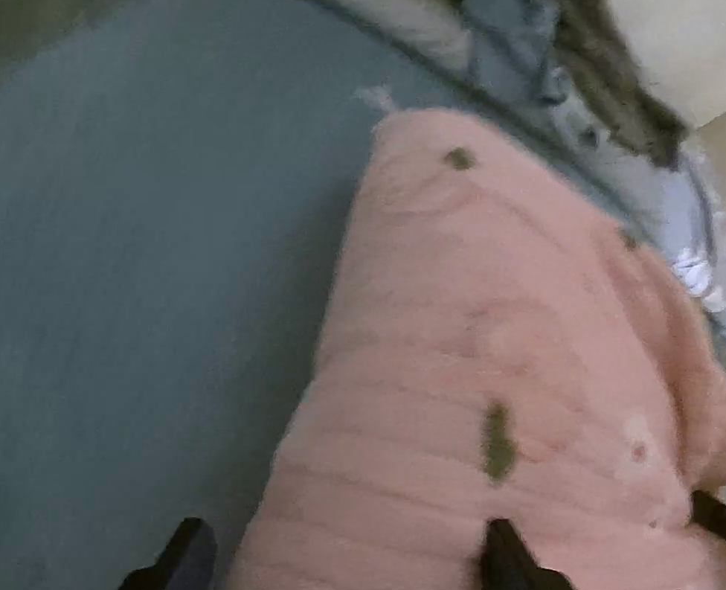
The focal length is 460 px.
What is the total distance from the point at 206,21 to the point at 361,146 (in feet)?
0.477

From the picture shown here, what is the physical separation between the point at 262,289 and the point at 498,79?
29.7 cm

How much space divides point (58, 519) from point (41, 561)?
1.8cm

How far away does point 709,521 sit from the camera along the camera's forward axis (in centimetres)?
18.0

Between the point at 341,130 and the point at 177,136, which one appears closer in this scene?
the point at 177,136

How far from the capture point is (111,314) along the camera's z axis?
168 millimetres

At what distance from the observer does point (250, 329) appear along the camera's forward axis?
195 millimetres

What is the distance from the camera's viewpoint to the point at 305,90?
0.278 meters

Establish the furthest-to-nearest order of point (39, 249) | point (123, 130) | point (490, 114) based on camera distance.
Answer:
point (490, 114) → point (123, 130) → point (39, 249)

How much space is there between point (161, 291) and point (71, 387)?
5.6 centimetres

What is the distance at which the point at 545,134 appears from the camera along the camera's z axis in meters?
0.399

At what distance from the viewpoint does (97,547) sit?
12.8 centimetres

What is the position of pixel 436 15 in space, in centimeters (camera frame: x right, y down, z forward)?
(6.5, -24.8, 34.2)

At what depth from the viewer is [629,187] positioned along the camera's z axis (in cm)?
43.0

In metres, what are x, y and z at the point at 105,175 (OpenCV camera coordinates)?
(-0.120, -0.063, 0.189)

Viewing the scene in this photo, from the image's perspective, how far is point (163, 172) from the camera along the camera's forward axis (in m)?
0.205

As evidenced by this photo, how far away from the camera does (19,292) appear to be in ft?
0.493

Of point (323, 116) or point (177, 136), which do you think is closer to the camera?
point (177, 136)

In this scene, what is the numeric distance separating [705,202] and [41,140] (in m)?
0.748

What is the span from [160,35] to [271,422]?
0.253 metres

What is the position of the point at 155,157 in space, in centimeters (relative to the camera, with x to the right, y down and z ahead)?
(-10.1, -7.4, 20.7)

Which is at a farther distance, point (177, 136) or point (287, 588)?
point (177, 136)

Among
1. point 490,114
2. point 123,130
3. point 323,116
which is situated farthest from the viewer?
point 490,114
